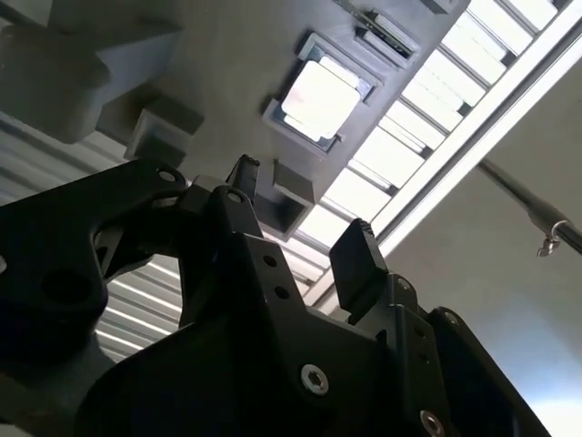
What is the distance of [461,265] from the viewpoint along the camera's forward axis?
4.639 ft

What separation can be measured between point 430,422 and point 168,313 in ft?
1.127

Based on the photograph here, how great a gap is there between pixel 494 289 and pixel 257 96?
156.3cm

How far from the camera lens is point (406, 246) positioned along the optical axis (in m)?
1.349

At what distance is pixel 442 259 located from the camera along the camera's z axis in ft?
4.584

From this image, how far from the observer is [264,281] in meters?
0.078

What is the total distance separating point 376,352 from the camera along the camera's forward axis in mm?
85

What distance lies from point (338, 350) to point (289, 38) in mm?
211

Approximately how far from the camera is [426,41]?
0.755 ft

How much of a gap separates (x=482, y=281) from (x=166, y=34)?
1.569 meters

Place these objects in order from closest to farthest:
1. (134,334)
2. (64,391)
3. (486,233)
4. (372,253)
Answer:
(64,391) < (372,253) < (134,334) < (486,233)

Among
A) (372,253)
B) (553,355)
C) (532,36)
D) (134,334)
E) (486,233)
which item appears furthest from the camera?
(553,355)

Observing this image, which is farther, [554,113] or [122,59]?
[554,113]

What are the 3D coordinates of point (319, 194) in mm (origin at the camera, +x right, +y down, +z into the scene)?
(24, -19, 290)

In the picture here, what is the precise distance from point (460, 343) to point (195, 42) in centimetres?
22.6

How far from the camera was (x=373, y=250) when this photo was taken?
0.132 m

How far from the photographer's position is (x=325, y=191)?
0.948 ft

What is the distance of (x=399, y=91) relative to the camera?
0.813 ft

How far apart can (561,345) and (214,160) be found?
81.12 inches

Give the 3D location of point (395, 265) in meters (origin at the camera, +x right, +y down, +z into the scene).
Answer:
(0.408, 0.185, 1.400)

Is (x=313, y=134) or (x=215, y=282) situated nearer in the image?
(x=215, y=282)

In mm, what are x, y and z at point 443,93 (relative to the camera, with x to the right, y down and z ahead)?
(109, -89, 255)

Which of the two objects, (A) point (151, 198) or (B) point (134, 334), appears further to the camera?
(B) point (134, 334)
